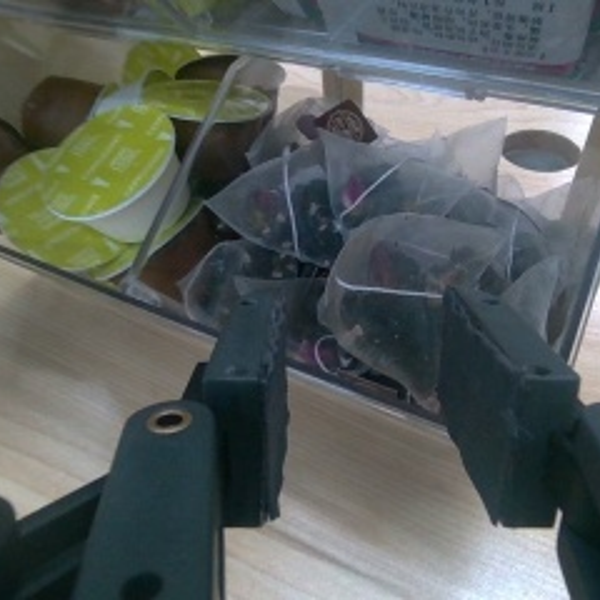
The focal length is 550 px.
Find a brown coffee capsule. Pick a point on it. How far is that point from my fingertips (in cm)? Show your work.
Where the fingertips would meet: pixel (362, 331), depth ≈ 11.2 cm
Brown coffee capsule: pixel (61, 101), depth ≈ 24.0 cm
Ahead = object depth - fingertip depth = 24.0 - 11.2 = 12.8 cm
Right of the fingertips ≈ -12.3 cm
Down from the fingertips ≈ -9.5 cm
Distance = √(ahead² + right² + down²) = √(12.8² + (-12.3)² + (-9.5)²) = 20.1 cm
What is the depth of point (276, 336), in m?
0.087
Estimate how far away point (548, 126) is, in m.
0.365
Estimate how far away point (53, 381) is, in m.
0.244
